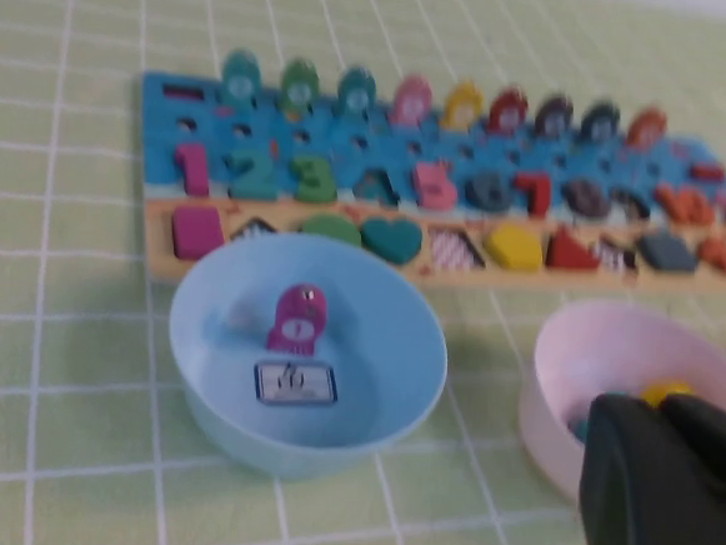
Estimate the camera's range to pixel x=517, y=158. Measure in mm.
545
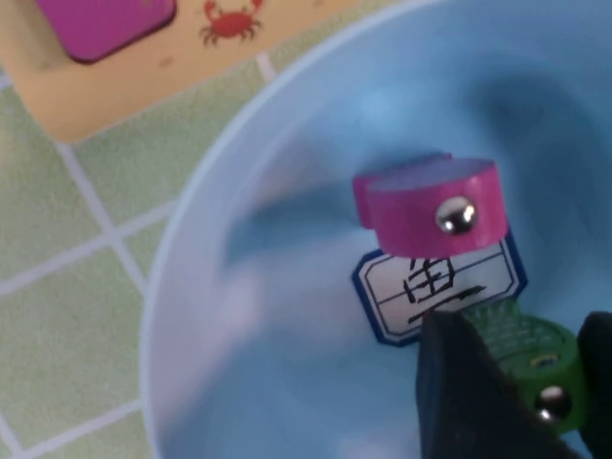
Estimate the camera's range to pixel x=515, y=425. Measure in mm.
72
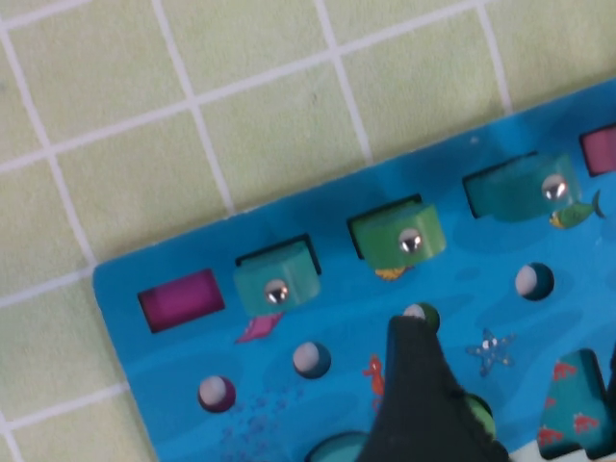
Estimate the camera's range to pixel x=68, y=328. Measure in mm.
190
